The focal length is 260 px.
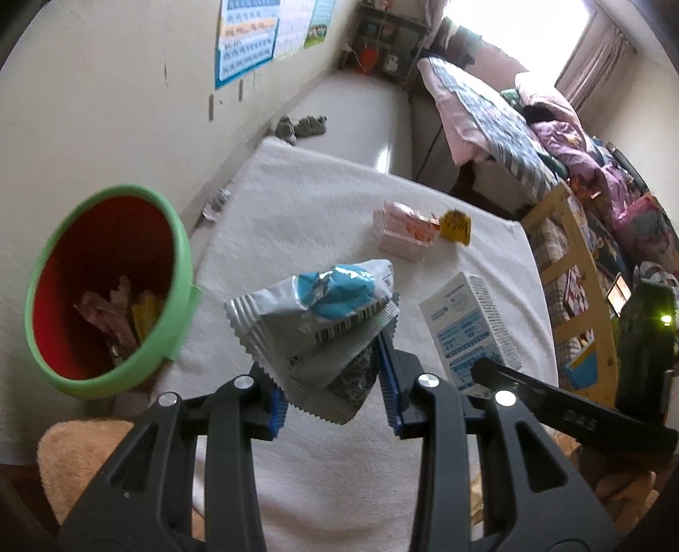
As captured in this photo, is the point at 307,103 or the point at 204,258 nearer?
the point at 204,258

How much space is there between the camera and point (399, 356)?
9.3 centimetres

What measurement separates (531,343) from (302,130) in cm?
120.6

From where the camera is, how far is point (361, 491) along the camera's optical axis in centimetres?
17.3

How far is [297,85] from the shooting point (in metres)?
1.188

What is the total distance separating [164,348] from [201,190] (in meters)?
0.697

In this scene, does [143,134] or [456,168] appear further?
[456,168]

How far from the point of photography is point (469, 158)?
60.8cm

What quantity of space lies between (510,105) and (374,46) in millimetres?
1335

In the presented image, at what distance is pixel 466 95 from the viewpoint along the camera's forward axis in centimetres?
81.6

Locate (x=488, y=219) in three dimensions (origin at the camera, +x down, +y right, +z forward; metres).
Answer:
(-0.088, 0.279, 0.423)

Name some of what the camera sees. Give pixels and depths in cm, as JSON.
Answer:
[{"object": "bin", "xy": [178, 263], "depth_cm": 20.9}, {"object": "wrapper", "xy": [314, 323], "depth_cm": 8.2}]

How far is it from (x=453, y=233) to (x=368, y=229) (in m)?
0.133

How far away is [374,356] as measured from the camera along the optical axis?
0.098 metres

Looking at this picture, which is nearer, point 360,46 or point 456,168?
point 456,168

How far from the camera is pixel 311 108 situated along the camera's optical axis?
4.329ft

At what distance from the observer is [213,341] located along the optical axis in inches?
8.42

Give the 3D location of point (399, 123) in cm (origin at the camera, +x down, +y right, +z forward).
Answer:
(-94.1, 40.3, 149.4)
